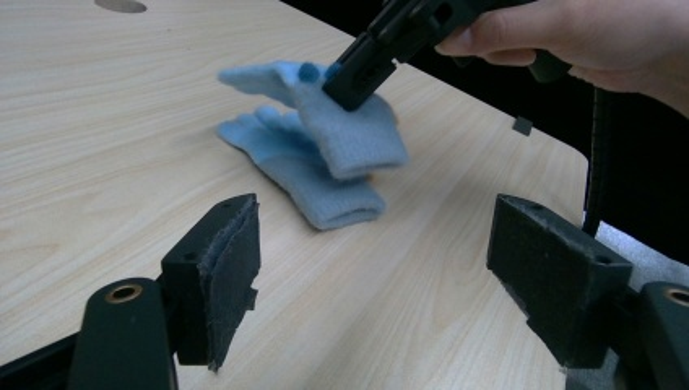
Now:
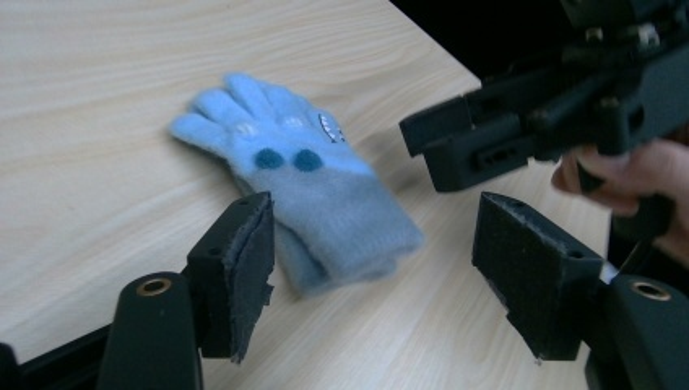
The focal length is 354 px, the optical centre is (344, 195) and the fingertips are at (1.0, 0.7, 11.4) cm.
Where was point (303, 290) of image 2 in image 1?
[317, 223]
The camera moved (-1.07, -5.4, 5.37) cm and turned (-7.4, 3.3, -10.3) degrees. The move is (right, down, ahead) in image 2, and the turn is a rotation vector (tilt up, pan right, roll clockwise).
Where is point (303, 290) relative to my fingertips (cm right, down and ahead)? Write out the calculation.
In image 1: (317, 223)
Lens distortion: small
Without the rotation = (317, 223) rotated by (7.4, -3.3, 10.3) degrees = (296, 170)
Shift in y = 170 - 290 = -120 px
Pixels from centre = 170 - 195 = -25 px
Depth = (focal length * move down - pixels from centre * move ahead) / shift = (354 * (-5.4) - (-25) * 5.37) / (-120) = (-1911.6 - (-134.25)) / (-120) = -1777.35 / (-120) = 14.8 cm
Right of the camera = (x - centre x) * depth / focal length = (303 - 344) * 14.8 / 354 = -1.7 cm
Down from the camera = (y - centre y) * depth / focal length = (290 - 195) * 14.8 / 354 = 4.0 cm
Offset = (right, down, depth) - fingertips = (-1.7, 4.0, 14.8) - (1.0, 0.7, 11.4) = (-2.7, 3.3, 3.4) cm
Between the fingers? no
